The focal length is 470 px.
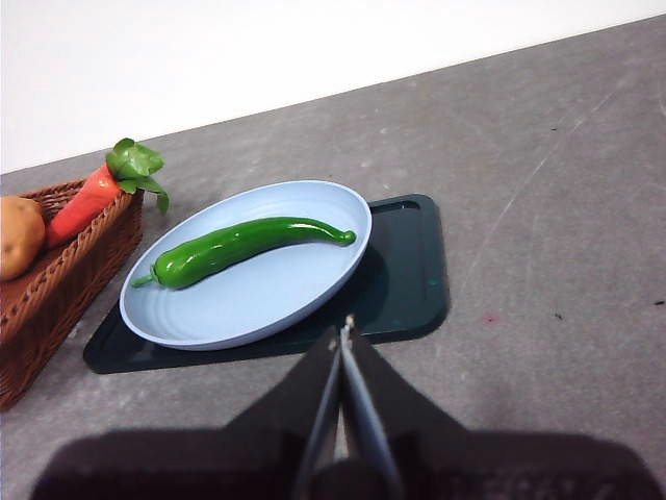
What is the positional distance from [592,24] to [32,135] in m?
0.89

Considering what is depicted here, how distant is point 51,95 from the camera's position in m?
0.77

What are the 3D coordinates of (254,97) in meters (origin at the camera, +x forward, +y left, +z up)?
(0.736, 0.136, 0.237)

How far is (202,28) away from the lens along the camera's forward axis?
0.69 m

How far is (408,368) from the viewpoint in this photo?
0.27 meters

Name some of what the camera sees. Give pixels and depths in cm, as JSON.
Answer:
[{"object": "plate", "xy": [272, 302], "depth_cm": 34.0}]

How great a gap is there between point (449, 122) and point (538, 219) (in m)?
0.22

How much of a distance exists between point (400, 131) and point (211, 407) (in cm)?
37.7

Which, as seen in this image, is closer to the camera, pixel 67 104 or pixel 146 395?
pixel 146 395

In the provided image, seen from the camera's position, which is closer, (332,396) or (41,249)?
(332,396)

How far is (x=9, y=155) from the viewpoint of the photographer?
839 mm

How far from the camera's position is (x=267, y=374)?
0.29 metres

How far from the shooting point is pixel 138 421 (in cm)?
29.1

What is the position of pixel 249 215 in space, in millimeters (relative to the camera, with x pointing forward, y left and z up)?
(436, 86, 31)

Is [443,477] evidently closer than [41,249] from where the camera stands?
Yes

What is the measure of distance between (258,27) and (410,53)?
221mm

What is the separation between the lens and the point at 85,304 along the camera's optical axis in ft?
1.33

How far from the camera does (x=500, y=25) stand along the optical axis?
2.117ft
